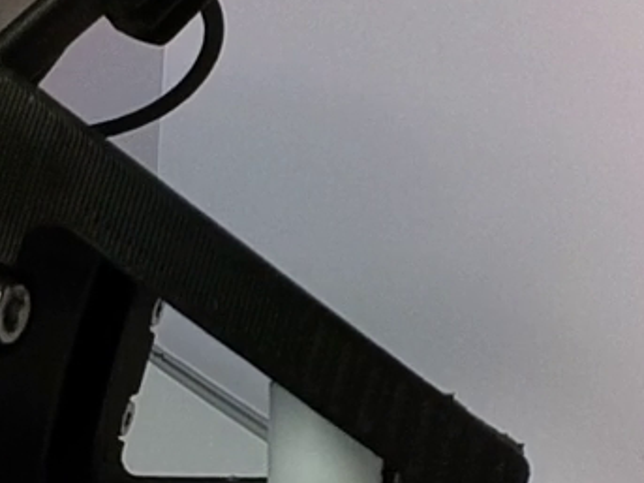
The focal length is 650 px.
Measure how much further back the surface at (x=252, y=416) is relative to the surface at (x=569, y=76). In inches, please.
11.6 inches.
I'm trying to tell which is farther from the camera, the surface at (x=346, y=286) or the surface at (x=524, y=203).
The surface at (x=346, y=286).
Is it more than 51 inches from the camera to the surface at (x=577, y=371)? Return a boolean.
False
